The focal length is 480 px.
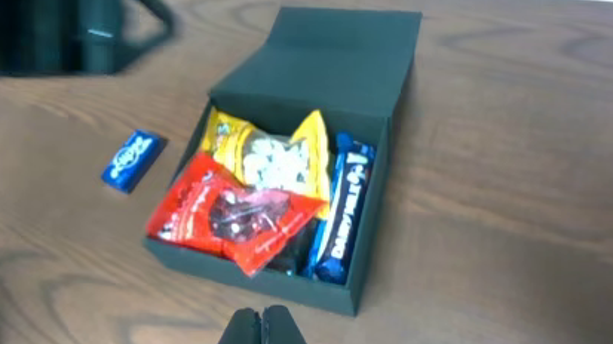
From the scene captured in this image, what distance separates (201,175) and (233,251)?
3.95 inches

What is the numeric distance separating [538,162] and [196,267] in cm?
36.4

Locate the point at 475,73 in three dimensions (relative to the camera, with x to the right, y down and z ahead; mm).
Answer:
(199, -118, 597)

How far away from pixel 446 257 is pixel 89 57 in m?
0.373

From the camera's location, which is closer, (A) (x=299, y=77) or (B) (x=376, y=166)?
(B) (x=376, y=166)

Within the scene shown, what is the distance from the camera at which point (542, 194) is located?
1.649ft

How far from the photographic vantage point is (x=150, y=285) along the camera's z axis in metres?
0.500

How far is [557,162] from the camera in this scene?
520 millimetres

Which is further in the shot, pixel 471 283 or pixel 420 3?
pixel 420 3

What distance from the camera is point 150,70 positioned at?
68.0 cm

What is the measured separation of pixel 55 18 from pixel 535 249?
44.3cm

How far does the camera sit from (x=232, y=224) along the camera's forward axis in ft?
1.464

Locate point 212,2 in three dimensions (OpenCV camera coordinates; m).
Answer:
(-0.148, -0.268, 0.744)

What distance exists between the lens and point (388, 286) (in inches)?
18.53

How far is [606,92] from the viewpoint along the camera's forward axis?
1.830ft

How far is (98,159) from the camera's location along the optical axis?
60.4cm

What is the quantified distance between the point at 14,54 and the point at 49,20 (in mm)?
31

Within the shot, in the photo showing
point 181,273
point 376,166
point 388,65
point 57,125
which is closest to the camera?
point 376,166

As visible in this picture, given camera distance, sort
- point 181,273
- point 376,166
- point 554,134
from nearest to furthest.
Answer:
point 376,166 → point 181,273 → point 554,134

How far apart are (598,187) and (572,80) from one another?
0.458 ft

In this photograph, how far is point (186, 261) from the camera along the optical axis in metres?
0.460

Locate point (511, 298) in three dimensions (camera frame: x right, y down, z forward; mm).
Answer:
(181, 113, 452)

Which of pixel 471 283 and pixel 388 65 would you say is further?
pixel 388 65
